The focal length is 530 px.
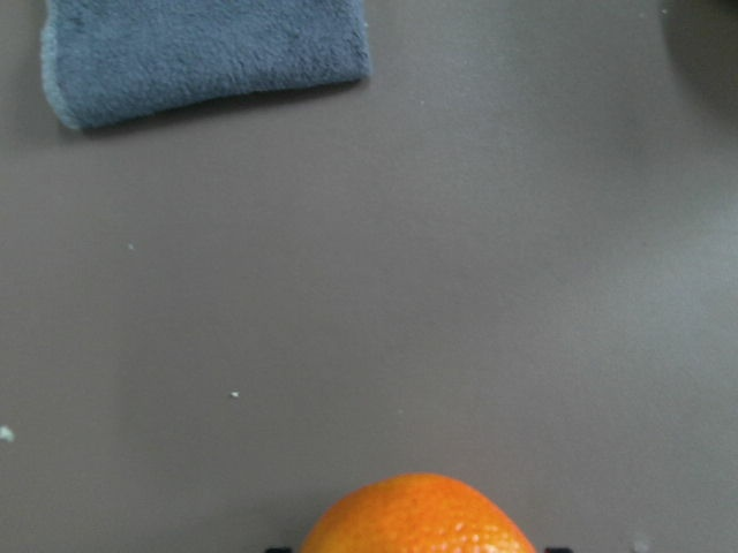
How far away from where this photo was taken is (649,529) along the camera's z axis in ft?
0.576

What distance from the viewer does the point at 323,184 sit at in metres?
0.205

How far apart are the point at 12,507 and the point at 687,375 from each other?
0.241m

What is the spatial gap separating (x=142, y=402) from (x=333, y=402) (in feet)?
0.226

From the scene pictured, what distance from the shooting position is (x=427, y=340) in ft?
0.627

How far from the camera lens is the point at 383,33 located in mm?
216

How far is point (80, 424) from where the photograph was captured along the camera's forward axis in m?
0.191

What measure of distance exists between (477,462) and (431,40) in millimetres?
162

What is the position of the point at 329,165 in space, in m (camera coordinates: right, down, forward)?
(-0.016, -0.042, 0.206)

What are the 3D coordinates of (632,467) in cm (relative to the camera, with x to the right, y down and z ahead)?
(8.8, 6.5, 18.0)

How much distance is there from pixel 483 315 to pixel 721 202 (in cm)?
9.8

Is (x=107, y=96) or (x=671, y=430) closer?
(x=671, y=430)

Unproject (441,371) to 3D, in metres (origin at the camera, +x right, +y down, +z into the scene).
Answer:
(0.025, 0.034, 0.189)

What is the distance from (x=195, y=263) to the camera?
20.1cm

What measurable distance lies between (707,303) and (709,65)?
0.095 m

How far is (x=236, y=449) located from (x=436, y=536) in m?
0.083

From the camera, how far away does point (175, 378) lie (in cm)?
19.3

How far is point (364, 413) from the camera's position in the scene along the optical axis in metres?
0.187

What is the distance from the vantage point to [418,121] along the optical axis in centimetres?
20.8

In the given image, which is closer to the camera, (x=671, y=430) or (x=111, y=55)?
(x=671, y=430)
